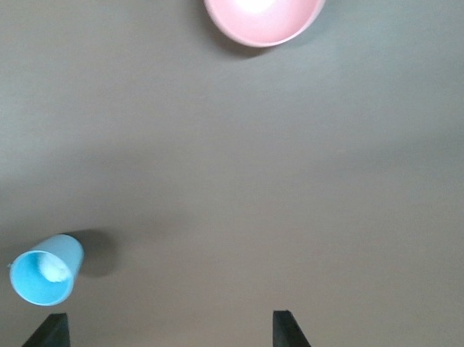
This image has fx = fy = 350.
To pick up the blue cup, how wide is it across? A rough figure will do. 10cm.
